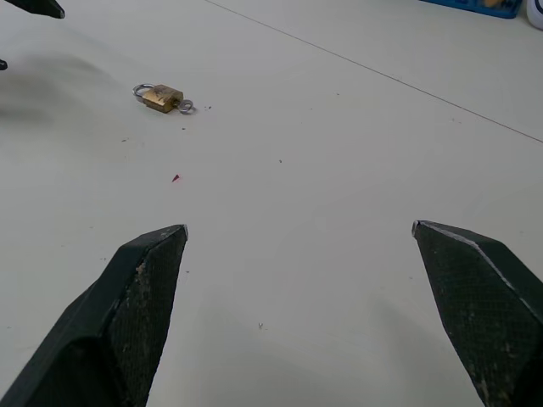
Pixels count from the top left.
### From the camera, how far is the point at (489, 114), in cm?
28.8 cm

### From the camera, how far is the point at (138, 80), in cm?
29.3 cm

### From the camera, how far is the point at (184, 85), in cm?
29.1 cm

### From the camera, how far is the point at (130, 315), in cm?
6.4 cm

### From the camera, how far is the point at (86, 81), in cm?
28.9 cm

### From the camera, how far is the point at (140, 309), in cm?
6.8 cm

